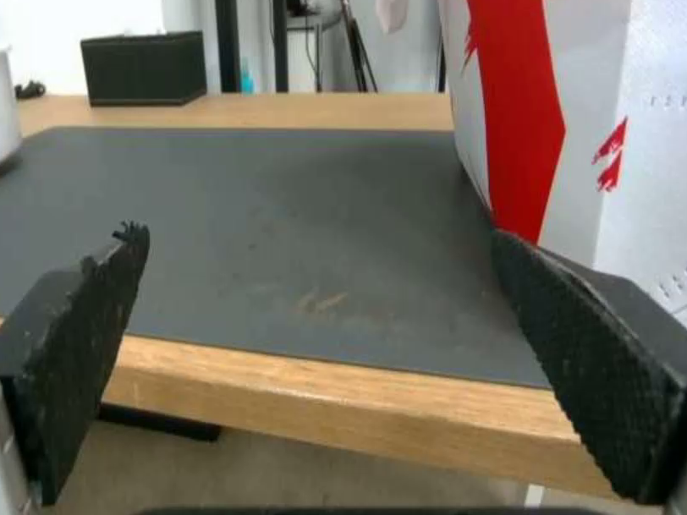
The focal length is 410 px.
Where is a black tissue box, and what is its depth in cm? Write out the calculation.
Pixel: (133, 71)
Edge pixels: (85, 74), (203, 66)
Span in the image = sqrt((203 - 85)**2 + (74 - 66)**2) = 118 px
True span ~ 22.5 cm
Distance from the camera = focal length * true span / span in the image = 410 * 22.5 / 118 = 78.2 cm
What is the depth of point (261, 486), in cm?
110.4
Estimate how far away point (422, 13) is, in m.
2.687
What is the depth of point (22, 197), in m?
0.435
